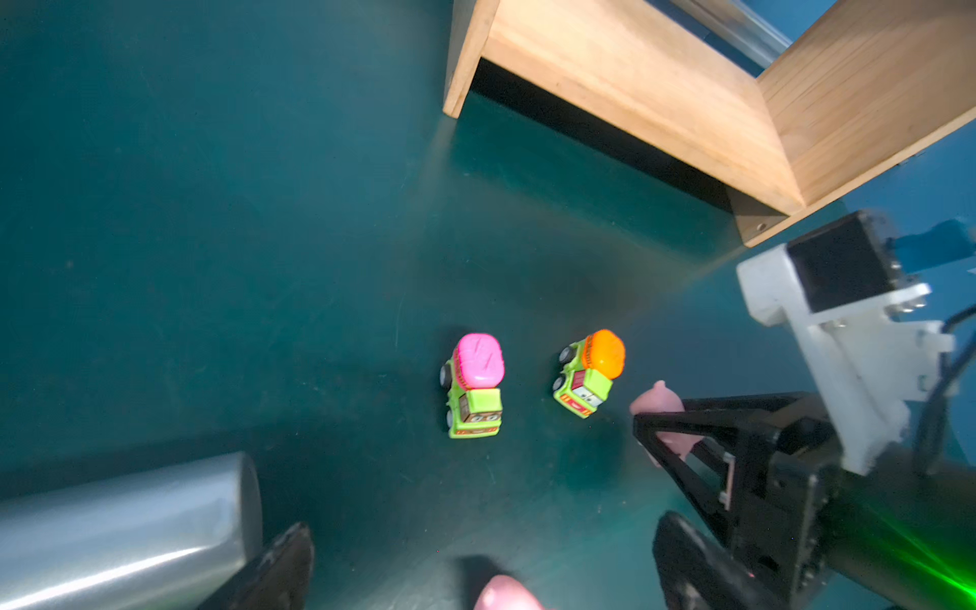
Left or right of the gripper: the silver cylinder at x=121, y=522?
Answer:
Left
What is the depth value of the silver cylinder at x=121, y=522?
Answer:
10.7 centimetres
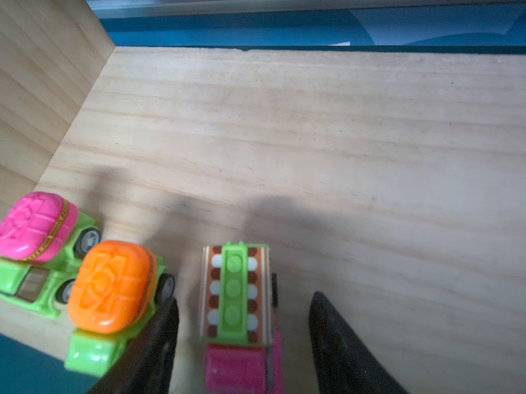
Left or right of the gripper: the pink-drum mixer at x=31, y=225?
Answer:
Left
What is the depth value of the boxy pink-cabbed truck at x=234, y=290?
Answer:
7.4 centimetres
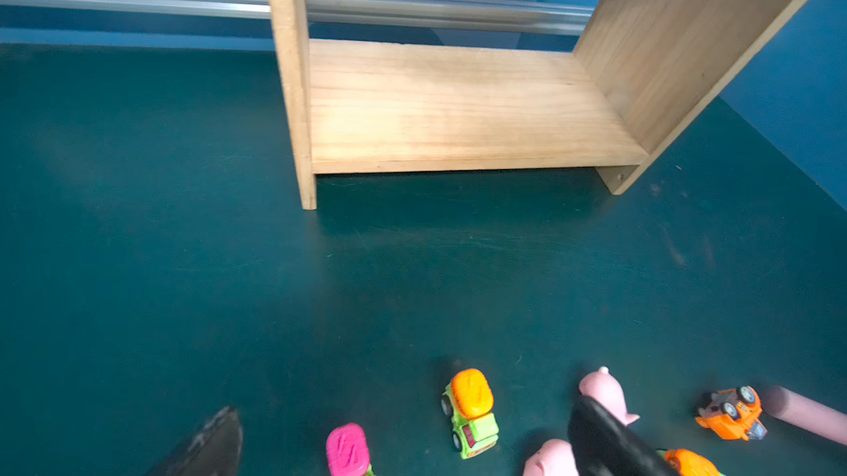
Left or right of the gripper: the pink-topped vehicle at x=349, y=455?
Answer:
Left
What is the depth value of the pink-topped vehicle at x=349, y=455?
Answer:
20.7 centimetres
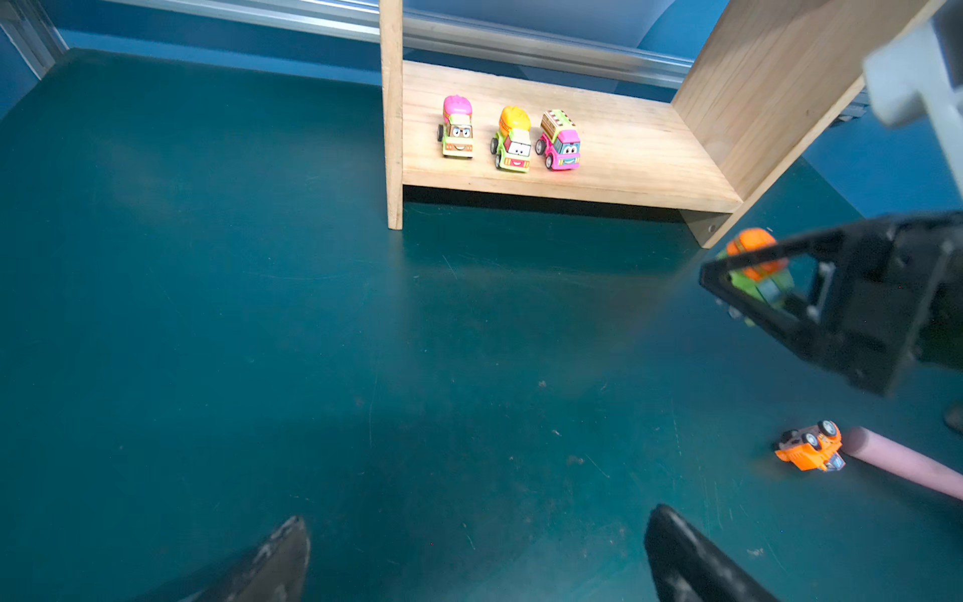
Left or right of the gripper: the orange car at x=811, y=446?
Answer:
Right
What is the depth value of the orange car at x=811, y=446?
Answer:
27.1 centimetres
